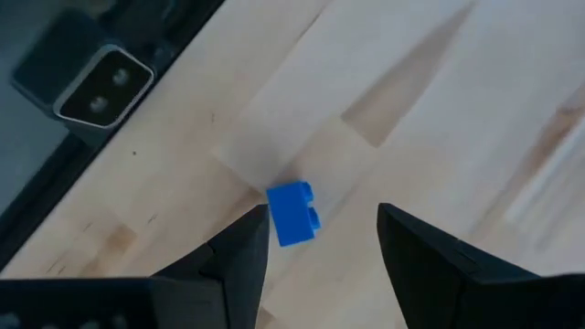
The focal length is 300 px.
To center the gripper on the small blue block, go left or right? Reply in plain English. left
vertical offset of the small blue block from the tool axis in the gripper's own frame? Roughly is fine. Reply in plain English. Moving 3 cm down aligns it.
What advance is still needed to bring the fingertips level with the small blue block? Roughly is fine. Reply in plain English. Estimated 4 cm.
